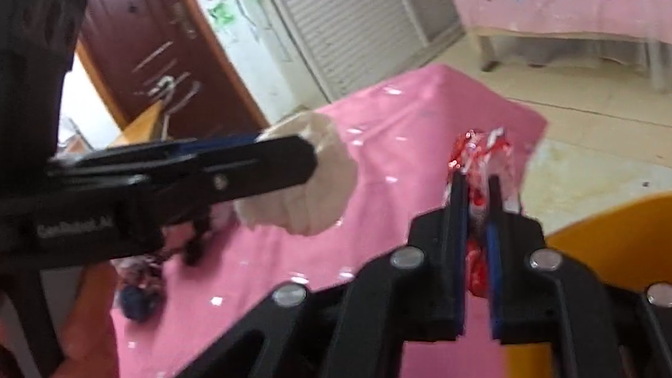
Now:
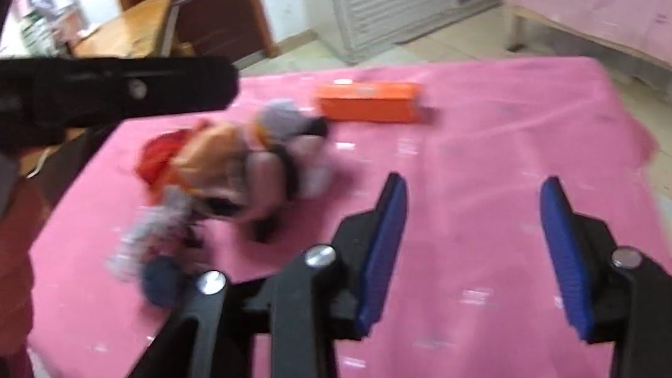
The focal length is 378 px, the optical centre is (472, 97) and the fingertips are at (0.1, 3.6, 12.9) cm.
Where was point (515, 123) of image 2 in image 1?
[358, 140]
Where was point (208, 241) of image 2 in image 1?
[166, 274]
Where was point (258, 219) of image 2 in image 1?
[186, 249]
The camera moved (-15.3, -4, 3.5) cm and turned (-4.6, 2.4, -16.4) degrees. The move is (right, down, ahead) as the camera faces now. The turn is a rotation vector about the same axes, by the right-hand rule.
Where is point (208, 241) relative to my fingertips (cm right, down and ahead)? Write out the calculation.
Same point in image 1: (166, 274)
Lens distortion: too large to triangulate
Depth ≈ 20.0 cm
Right of the camera ≈ -18.4 cm
Down from the camera ≈ 10.0 cm
From the fingertips = (right, down, depth) − fingertips = (-18.4, 10.0, 20.0) − (0.1, 3.6, 12.9) = (-18.5, 6.4, 7.1) cm
Between the fingers? no
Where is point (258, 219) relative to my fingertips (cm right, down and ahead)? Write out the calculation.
Same point in image 1: (186, 249)
Lens distortion: too large to triangulate
Depth ≈ 20.5 cm
Right of the camera ≈ -13.7 cm
Down from the camera ≈ 7.8 cm
From the fingertips = (right, down, depth) − fingertips = (-13.7, 7.8, 20.5) − (0.1, 3.6, 12.9) = (-13.8, 4.2, 7.6) cm
Between the fingers? no
